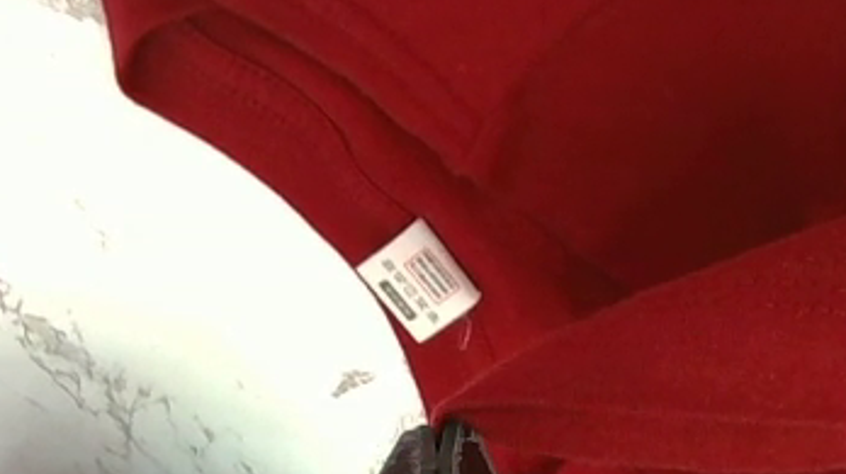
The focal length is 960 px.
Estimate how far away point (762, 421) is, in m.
0.165
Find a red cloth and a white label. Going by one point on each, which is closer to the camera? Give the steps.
Red cloth: pixel (784, 59), depth ~ 19.9 cm
White label: pixel (416, 278), depth ~ 23.9 cm
Comparison: 19.9 < 23.9
Closer to the camera: red cloth
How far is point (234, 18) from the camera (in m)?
0.225
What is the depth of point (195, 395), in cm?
28.3
